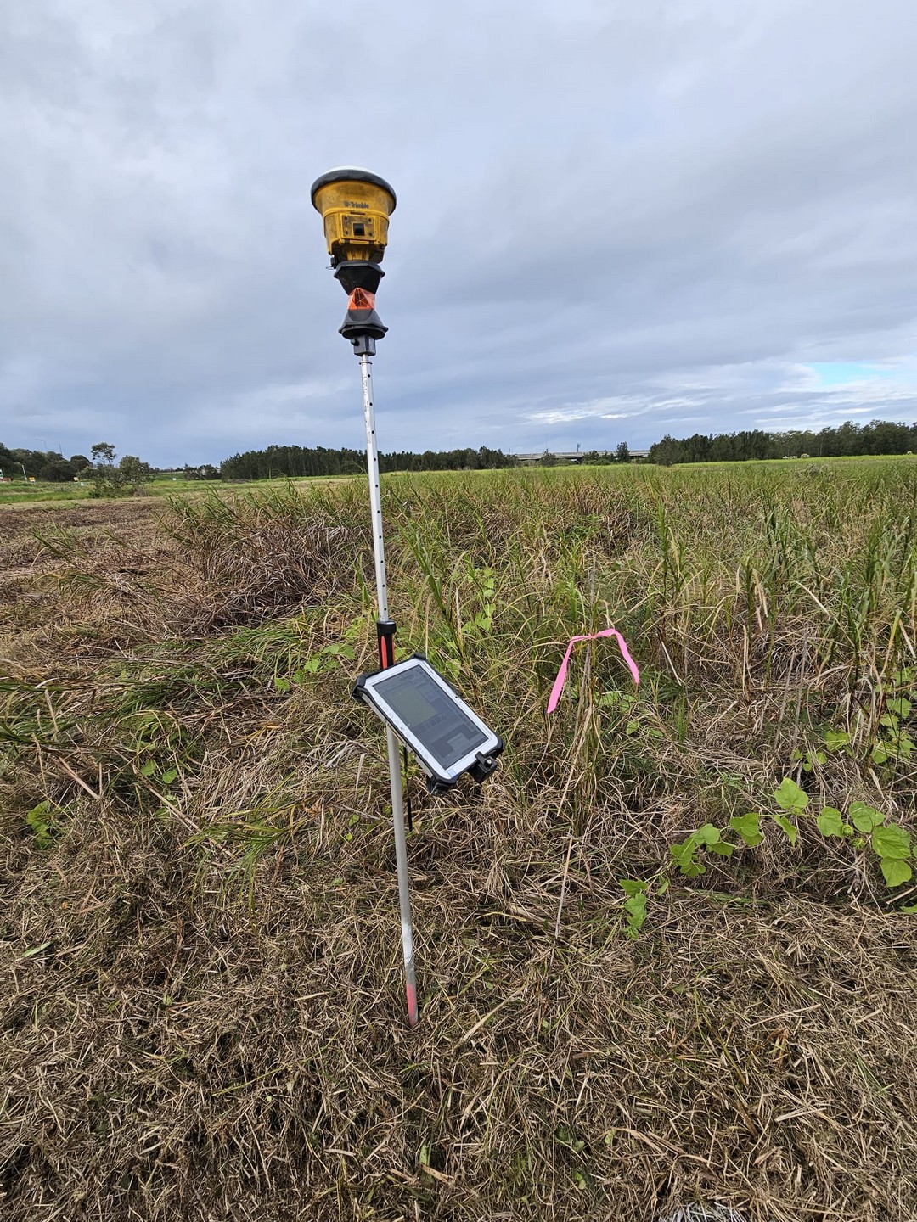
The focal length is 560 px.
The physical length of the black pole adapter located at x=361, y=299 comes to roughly 0.22 m.
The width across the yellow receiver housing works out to 0.16 m.
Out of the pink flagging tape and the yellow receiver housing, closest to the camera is the yellow receiver housing.
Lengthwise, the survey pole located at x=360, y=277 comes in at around 1.93 m.
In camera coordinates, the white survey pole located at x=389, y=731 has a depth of 1.33 m.
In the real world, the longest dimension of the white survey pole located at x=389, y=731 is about 1.71 m.
